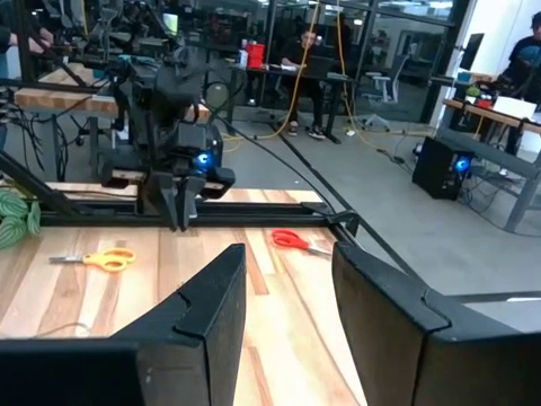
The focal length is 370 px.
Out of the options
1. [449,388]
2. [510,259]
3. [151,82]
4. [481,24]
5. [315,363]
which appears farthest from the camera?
[481,24]

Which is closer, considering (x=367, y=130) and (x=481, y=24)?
(x=481, y=24)

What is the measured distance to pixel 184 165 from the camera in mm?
520

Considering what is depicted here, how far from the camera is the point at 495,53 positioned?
4.141 metres

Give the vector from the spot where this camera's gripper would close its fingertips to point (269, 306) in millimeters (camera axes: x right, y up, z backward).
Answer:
(-9, -134, -434)

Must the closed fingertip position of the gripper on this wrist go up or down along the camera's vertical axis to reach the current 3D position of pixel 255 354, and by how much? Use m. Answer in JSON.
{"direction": "down", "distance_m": 0.172}

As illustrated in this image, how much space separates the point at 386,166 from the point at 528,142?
54.13 inches

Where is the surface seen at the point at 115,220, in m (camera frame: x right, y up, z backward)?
(-0.282, -0.032, -0.663)

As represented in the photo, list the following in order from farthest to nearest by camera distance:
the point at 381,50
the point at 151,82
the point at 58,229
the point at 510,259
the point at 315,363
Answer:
the point at 381,50 → the point at 510,259 → the point at 58,229 → the point at 151,82 → the point at 315,363

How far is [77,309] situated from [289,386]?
0.953 ft

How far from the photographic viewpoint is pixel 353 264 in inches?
3.81

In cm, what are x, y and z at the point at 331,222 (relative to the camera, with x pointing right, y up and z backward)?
(12.9, -4.1, -78.1)

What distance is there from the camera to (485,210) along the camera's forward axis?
337.1 centimetres

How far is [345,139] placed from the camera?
498.6 centimetres

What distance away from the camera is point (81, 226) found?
2.128 feet

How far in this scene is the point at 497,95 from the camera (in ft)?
11.365

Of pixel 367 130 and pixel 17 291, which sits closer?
pixel 17 291

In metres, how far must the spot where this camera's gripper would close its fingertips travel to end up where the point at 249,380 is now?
0.369

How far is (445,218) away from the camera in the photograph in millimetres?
3113

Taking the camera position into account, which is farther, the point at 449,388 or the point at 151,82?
the point at 151,82

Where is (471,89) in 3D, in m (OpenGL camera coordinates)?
(1.937, 1.091, -3.559)

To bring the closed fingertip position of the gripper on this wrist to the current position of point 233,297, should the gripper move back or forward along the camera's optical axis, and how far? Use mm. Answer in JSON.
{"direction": "back", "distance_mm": 30}

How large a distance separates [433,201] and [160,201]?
3.358 metres

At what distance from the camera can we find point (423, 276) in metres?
2.249

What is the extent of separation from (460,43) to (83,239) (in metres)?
5.483

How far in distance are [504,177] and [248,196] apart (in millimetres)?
3308

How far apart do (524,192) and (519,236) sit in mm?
358
